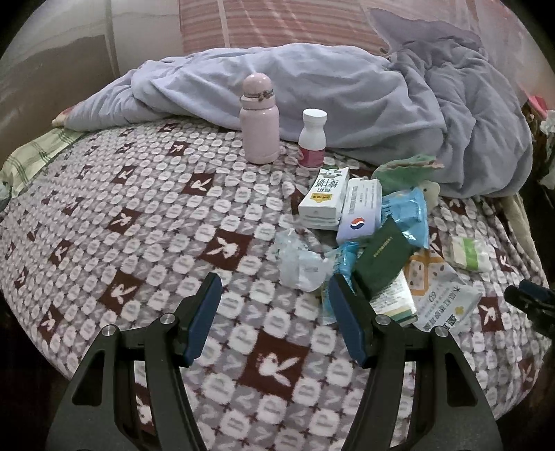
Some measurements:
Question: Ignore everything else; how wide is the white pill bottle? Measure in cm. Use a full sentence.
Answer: A grasp on the white pill bottle requires a jaw opening of about 4.6 cm.

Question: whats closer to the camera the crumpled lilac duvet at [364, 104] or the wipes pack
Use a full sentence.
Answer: The crumpled lilac duvet and the wipes pack differ in depth, and the closer of them is the wipes pack.

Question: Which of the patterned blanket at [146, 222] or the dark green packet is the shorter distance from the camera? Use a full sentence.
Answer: Looking at the patterned blanket and the dark green packet, the camera sits closer to the dark green packet.

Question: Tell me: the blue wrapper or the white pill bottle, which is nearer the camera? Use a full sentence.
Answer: Comparing the blue wrapper with the white pill bottle, the nearer to the camera is the blue wrapper.

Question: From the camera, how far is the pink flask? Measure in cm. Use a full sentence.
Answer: In this image, the depth of the pink flask is roughly 31.9 cm.

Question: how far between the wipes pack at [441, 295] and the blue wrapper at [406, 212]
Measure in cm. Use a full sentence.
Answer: Measured point to point, the wipes pack and the blue wrapper are 10.9 cm apart.

